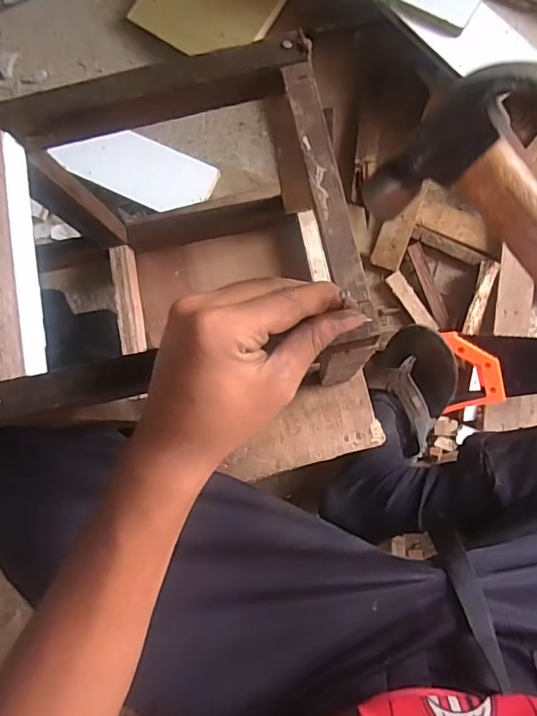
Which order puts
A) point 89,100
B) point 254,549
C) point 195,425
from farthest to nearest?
point 254,549 → point 89,100 → point 195,425

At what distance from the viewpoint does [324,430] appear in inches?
21.34

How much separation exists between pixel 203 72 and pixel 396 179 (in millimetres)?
189

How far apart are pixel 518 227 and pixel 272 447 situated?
38.8cm

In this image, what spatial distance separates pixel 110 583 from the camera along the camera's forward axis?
0.267 meters

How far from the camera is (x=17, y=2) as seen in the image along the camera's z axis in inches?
34.48

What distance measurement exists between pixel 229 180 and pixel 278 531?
1.911 feet

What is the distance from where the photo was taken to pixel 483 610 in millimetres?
416

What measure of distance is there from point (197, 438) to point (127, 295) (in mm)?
345

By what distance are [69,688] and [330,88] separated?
825mm

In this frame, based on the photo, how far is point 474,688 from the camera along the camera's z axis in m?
0.390

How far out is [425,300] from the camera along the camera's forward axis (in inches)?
29.26

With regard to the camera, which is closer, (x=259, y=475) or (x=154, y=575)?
(x=154, y=575)

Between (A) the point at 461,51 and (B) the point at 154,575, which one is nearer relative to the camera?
(B) the point at 154,575

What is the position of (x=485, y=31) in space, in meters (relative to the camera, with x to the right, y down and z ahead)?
(0.308, -0.462, 0.684)

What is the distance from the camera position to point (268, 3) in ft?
2.598

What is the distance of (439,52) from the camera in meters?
0.679

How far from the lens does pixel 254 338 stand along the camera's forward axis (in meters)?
0.239

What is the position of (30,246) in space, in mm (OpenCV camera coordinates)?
(-161, -76, 347)

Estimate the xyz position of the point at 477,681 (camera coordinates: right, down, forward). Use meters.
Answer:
(0.167, 0.256, 0.392)

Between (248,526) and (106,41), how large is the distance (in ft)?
2.823

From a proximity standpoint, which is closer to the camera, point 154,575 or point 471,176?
point 471,176

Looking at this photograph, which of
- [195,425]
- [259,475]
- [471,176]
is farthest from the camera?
[259,475]
